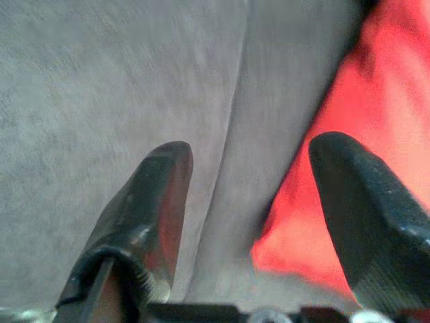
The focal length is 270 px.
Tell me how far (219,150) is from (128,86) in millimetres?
114

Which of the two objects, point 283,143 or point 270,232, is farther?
point 283,143

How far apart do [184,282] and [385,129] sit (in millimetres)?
265

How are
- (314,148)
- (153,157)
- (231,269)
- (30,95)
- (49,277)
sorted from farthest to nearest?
(231,269), (49,277), (30,95), (314,148), (153,157)

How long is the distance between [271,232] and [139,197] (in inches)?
8.49

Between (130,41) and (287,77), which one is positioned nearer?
(130,41)

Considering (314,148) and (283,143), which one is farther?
(283,143)

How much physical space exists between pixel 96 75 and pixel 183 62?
8.4cm

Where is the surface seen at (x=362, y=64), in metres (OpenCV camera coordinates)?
(0.168, -0.102, 0.308)

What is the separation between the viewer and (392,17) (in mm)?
309

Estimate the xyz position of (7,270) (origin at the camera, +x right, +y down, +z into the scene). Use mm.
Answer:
(-170, 96, 220)

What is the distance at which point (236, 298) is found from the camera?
1.068ft

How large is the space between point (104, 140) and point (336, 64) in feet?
1.01

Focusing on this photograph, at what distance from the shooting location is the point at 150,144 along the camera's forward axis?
24.7 centimetres

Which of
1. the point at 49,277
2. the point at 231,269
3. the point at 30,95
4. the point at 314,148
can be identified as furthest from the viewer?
the point at 231,269

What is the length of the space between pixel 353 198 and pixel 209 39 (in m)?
0.26

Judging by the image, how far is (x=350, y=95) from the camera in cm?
29.3

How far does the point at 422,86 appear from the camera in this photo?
26.4cm

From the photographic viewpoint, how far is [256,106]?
0.32 m

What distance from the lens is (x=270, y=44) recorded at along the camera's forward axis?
1.106ft

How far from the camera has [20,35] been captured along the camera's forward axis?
0.20 m

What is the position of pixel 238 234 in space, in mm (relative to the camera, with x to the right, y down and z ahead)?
(26, 92, 306)

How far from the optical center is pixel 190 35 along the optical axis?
0.28 m
